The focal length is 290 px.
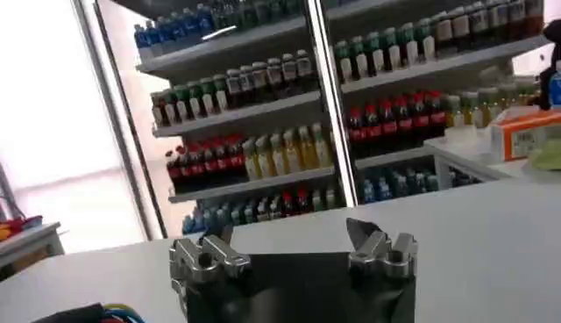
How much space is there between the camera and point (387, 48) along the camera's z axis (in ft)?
4.27

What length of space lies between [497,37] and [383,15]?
0.50m

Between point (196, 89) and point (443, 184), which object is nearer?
point (443, 184)

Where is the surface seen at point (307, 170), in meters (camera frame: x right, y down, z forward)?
(0.112, 0.016, 1.393)

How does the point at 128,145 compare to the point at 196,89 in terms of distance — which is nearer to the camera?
the point at 196,89

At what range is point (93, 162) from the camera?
90.30 inches

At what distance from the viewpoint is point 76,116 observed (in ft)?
7.34

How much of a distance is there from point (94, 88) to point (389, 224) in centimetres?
241.5

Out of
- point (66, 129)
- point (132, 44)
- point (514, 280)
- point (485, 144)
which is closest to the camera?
point (514, 280)

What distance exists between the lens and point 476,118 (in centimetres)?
125.1

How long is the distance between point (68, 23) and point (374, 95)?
2225mm

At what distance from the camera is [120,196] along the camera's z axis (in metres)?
2.31

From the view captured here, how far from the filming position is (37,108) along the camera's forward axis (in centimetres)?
227.1

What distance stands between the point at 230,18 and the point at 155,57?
17.75 inches

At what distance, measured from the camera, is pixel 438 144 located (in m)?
1.05

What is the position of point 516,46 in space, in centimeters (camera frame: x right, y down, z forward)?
(96.0, -49.5, 118.4)

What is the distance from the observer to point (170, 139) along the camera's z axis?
2.12 metres

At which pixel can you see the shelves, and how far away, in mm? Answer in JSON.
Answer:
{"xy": [289, 114], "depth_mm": 1685}
